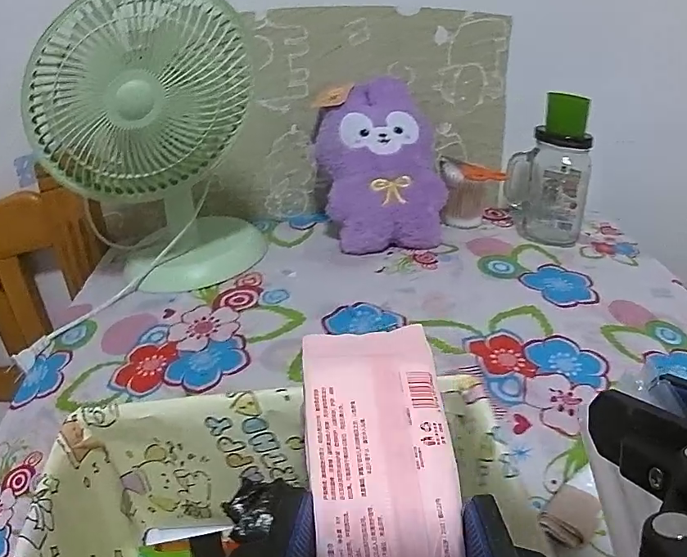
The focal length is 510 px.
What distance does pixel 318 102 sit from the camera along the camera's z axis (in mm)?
615

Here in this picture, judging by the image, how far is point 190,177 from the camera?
1.551ft

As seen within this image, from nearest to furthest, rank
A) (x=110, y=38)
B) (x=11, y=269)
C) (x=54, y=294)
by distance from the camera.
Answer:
(x=110, y=38)
(x=11, y=269)
(x=54, y=294)

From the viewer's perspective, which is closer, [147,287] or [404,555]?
[404,555]

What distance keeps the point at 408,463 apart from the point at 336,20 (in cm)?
61.1

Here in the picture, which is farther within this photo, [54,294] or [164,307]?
[54,294]

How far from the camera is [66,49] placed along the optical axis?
36.8 cm

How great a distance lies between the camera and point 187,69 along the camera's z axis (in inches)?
15.95

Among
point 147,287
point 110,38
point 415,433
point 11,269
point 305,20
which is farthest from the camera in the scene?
point 11,269

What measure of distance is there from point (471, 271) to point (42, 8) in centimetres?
66.2

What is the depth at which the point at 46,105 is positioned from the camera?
387 millimetres

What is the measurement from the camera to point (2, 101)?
1.851ft

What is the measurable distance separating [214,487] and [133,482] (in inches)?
1.77

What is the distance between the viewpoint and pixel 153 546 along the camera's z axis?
219 mm

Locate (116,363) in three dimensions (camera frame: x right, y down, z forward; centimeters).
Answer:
(-20.7, 6.9, 42.0)

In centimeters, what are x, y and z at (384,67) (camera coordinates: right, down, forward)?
(4.9, -28.4, 63.0)

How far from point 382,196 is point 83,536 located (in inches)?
18.13

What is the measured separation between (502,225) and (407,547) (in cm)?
60.1

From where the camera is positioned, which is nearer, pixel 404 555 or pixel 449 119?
pixel 404 555

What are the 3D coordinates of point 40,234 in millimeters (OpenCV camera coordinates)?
(-428, -81, 623)

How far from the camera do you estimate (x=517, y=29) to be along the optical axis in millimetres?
613

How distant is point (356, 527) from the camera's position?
113mm

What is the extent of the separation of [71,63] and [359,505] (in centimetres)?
43.9
